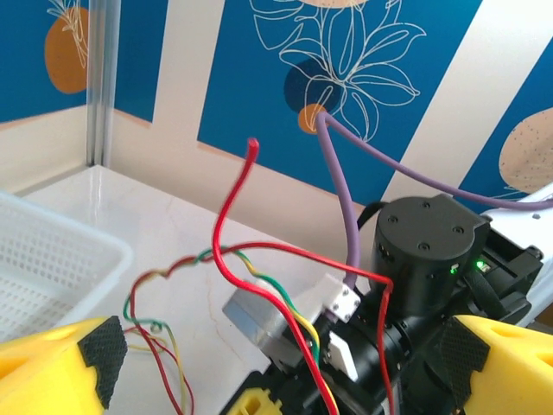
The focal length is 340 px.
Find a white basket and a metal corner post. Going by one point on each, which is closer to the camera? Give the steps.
White basket: pixel (60, 265), depth ≈ 45.3 cm
Metal corner post: pixel (104, 12), depth ≈ 66.1 cm
Depths: 45.3 < 66.1
Closer: white basket
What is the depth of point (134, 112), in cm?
75.9
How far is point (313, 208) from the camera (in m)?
0.75
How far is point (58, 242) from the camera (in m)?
0.44
